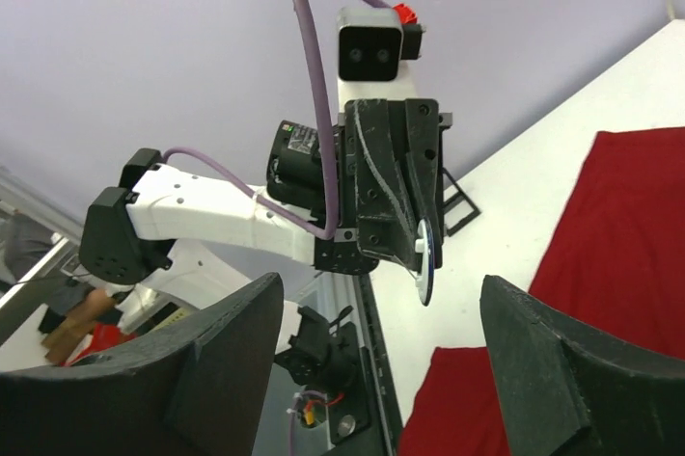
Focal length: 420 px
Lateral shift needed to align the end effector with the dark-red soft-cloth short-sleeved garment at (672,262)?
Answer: I'd say 318 millimeters to the right.
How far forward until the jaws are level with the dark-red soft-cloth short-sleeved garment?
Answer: About 187 millimeters, forward only.
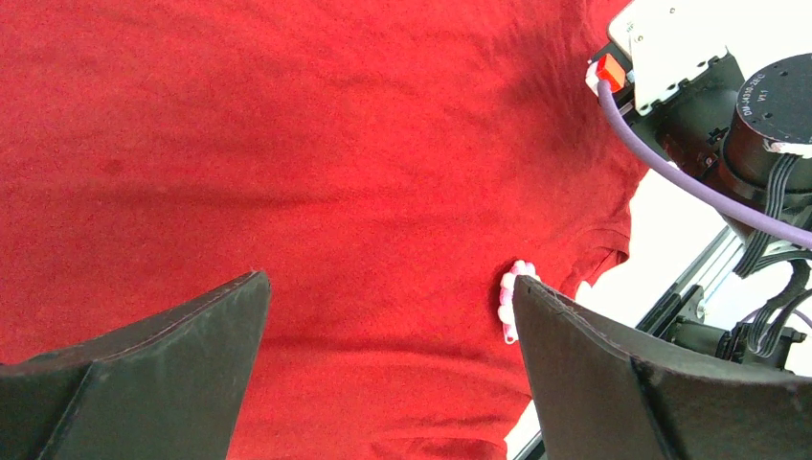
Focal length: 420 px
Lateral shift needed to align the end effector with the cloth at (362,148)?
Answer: I'd say 22 millimeters to the left.
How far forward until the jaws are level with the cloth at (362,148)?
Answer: About 127 millimeters, forward only.
